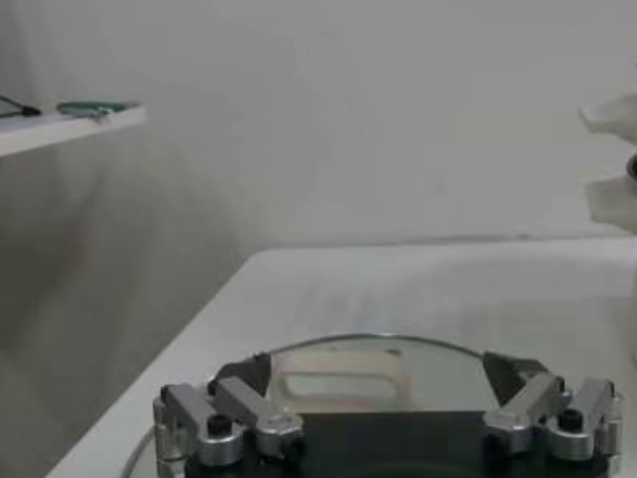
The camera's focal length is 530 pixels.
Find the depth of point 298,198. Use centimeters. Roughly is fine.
Roughly 72 centimeters.
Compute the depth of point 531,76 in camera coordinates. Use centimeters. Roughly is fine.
Roughly 60 centimeters.
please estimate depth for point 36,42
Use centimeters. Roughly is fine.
Roughly 73 centimeters.
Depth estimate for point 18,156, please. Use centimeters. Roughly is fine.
Roughly 79 centimeters.
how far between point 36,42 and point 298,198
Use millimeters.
Roughly 414 millimeters.
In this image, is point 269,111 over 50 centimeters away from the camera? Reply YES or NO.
YES.
